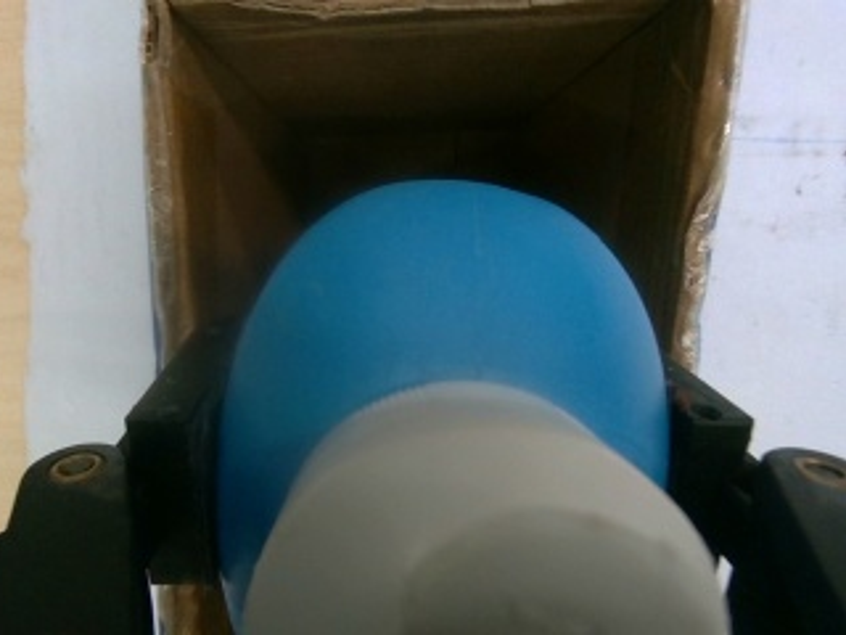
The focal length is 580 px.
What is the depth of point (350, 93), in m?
0.17
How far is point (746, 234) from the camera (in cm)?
25.4
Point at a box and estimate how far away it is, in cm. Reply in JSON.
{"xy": [551, 99], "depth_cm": 18.4}
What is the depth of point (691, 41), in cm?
10.0
